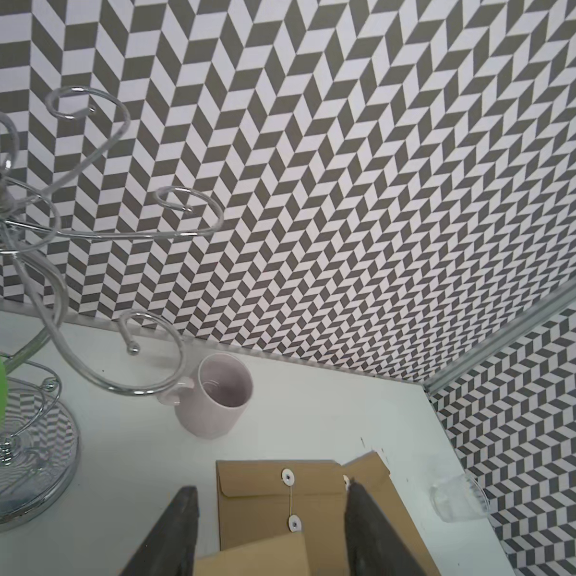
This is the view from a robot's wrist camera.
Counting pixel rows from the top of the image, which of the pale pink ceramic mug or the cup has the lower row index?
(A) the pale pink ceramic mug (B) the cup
A

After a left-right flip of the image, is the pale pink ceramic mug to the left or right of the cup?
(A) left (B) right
B

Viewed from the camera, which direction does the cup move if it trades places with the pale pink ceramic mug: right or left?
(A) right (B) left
B

